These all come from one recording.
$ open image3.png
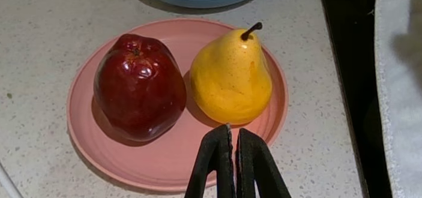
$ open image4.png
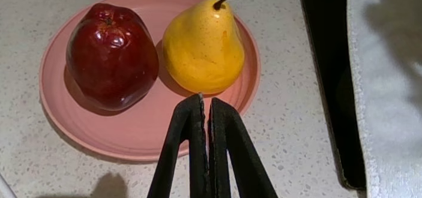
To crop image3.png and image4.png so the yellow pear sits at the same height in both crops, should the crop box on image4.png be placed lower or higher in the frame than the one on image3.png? higher
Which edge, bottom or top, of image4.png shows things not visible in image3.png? bottom
